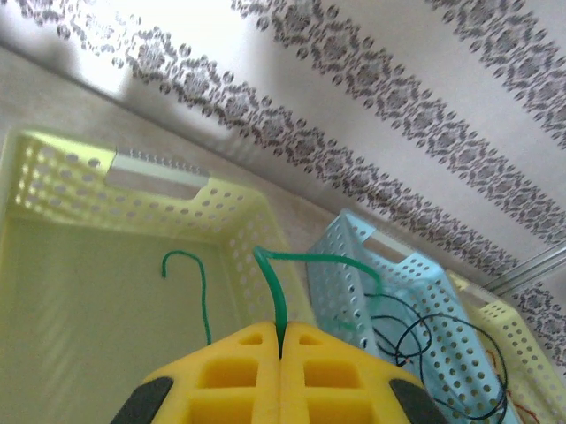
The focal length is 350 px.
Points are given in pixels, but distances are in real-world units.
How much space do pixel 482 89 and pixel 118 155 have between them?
483 millimetres

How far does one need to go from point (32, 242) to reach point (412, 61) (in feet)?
1.512

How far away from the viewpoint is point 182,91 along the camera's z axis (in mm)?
444

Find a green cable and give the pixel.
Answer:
(272, 287)

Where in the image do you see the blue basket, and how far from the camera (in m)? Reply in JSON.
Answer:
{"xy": [354, 283], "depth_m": 0.356}

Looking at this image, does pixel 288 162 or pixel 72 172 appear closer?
pixel 72 172

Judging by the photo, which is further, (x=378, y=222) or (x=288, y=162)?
(x=378, y=222)

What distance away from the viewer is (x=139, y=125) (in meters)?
0.428

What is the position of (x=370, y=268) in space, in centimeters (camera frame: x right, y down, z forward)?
(12.9, 7.4, 47.8)

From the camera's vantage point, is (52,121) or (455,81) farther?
(455,81)

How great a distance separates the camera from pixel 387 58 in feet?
1.446

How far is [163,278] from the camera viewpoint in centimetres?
30.7

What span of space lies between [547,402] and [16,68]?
0.817m

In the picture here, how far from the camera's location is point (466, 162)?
0.572m

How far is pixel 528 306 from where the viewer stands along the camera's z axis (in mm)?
776

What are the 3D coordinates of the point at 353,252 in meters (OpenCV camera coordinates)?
(0.085, 0.042, 0.390)

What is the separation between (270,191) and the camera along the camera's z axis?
0.518 m

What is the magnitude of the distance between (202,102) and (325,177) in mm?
224

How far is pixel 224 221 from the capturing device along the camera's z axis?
35.1cm
